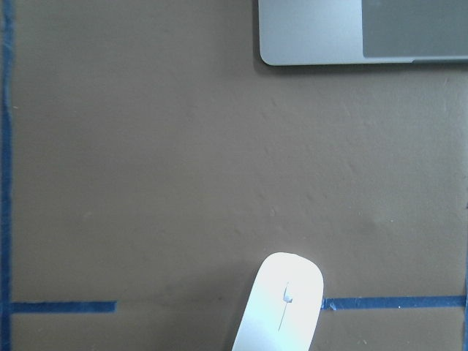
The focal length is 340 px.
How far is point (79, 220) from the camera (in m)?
0.27
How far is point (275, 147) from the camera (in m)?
0.28
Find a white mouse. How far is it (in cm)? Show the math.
Position in the image: (283, 306)
Edge pixels: (249, 297), (317, 319)
Apparent size = sqrt((317 - 249)**2 + (319 - 297)**2) = 71 px
Actual size ~ 5.4 cm
Distance from the camera = focal length * actual size / apparent size = 340 * 5.4 / 71 = 25.9 cm
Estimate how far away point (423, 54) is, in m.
0.28
